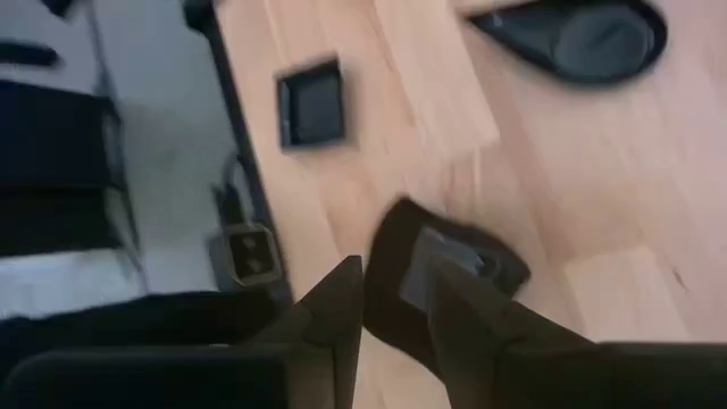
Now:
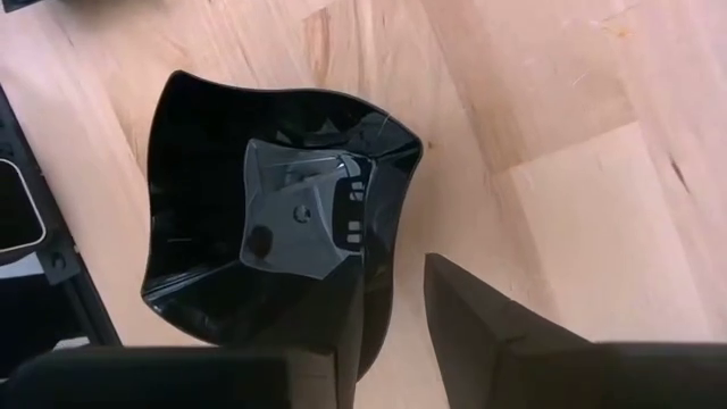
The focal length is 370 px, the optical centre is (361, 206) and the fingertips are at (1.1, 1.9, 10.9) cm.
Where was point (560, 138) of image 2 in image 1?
[596, 248]
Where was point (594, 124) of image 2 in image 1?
[618, 242]
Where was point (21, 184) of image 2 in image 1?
[269, 242]
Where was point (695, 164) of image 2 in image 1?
[689, 273]
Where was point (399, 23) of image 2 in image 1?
[497, 175]
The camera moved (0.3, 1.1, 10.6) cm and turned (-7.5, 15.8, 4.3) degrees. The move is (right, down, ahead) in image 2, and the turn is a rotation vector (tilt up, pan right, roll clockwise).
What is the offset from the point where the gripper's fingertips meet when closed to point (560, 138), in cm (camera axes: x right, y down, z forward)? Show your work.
Match in image 1: (596, 248)
Lens distortion: small
Corrected for the turn = (596, 248) rotated by (7.5, -15.8, -4.3) degrees = (471, 185)
Disparity in x = 471 - 560 = -89 px
Pixels from centre = 471 - 361 = 110 px
Depth = (focal length * move right - pixels from centre * move ahead) / disparity = (370 * 0.3 - 110 * 10.6) / (-89) = (111 - 1166) / (-89) = -1055 / (-89) = 11.9 cm
Right of the camera = (x - centre x) * depth / focal length = (560 - 361) * 11.9 / 370 = 6.4 cm
Down from the camera = (y - centre y) * depth / focal length = (138 - 206) * 11.9 / 370 = -2.2 cm
Offset = (right, down, depth) - fingertips = (6.4, -2.2, 11.9) - (1.1, 1.9, 10.9) = (5.3, -4.1, 1.0) cm
Is that point where the fingertips would close? no
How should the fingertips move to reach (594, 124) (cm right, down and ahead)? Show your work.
Match in image 1: (618, 242)
Lens distortion: small
Corrected for the turn = (618, 242) rotated by (7.5, -15.8, -4.3) degrees = (488, 178)
Disparity in x = 488 - 594 = -106 px
Pixels from centre = 488 - 361 = 127 px
Depth = (focal length * move right - pixels from centre * move ahead) / disparity = (370 * 0.3 - 127 * 10.6) / (-106) = (111 - 1346.2) / (-106) = -1235.2 / (-106) = 11.7 cm
Right of the camera = (x - centre x) * depth / focal length = (594 - 361) * 11.7 / 370 = 7.4 cm
Down from the camera = (y - centre y) * depth / focal length = (124 - 206) * 11.7 / 370 = -2.6 cm
Offset = (right, down, depth) - fingertips = (7.4, -2.6, 11.7) - (1.1, 1.9, 10.9) = (6.3, -4.5, 0.8) cm
Is that point where the fingertips would close? no
